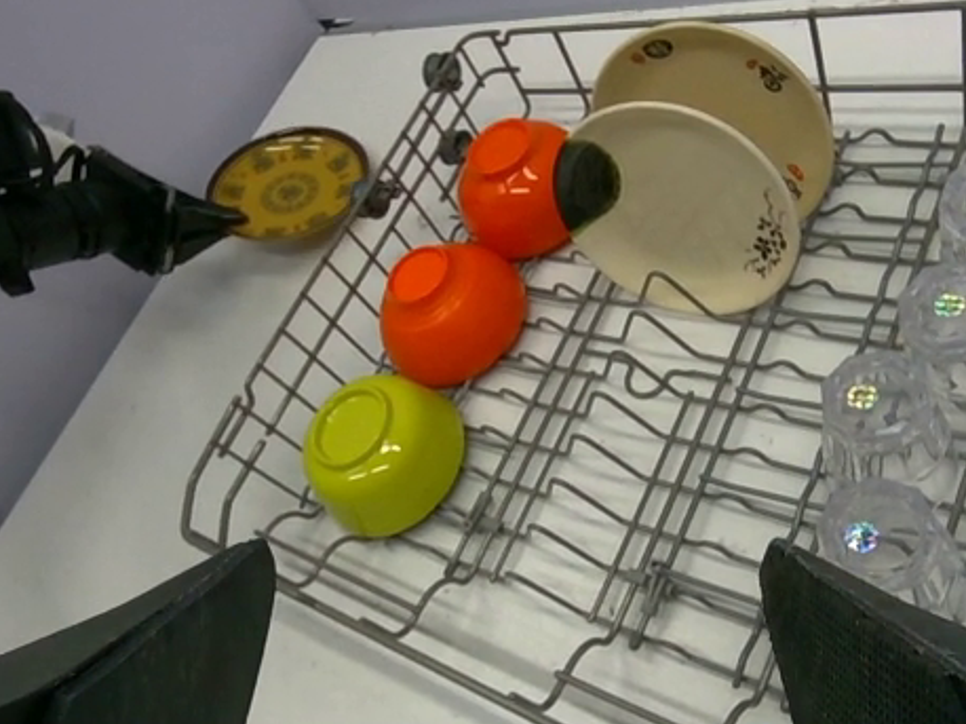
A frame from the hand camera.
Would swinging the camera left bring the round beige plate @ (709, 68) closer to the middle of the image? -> no
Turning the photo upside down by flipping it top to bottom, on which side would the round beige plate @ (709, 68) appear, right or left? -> right
